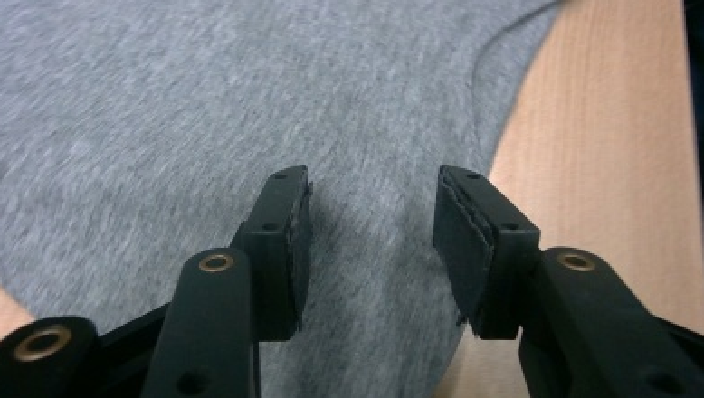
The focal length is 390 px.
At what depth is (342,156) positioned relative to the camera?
142 millimetres

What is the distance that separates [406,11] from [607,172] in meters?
0.112

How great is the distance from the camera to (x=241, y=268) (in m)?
0.072

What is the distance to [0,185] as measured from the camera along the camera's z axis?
130 mm

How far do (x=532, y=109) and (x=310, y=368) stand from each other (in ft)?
0.465

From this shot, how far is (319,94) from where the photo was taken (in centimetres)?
15.7

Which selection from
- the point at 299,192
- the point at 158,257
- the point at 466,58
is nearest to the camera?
the point at 299,192

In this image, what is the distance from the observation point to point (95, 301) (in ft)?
0.394

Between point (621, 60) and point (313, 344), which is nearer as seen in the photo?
point (313, 344)

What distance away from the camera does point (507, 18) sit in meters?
0.184

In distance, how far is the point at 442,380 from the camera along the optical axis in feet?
0.386

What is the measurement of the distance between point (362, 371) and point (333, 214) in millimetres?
50

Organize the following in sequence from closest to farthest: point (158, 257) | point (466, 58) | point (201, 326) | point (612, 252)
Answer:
point (201, 326) → point (158, 257) → point (612, 252) → point (466, 58)

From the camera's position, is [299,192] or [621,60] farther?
[621,60]

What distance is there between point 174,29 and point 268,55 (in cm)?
4.6

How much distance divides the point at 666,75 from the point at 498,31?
82 mm

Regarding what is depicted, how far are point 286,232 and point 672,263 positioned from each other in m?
0.154

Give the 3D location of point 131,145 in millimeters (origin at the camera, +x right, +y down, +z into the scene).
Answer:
(-81, -20, 143)

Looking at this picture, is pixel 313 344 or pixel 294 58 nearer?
pixel 313 344

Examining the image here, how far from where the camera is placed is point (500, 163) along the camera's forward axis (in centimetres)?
16.2

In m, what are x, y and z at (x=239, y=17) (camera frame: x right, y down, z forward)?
(-0.051, -0.082, 0.177)

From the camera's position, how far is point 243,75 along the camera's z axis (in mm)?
163

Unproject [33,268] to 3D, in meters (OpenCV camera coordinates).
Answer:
(-0.101, 0.022, 0.122)
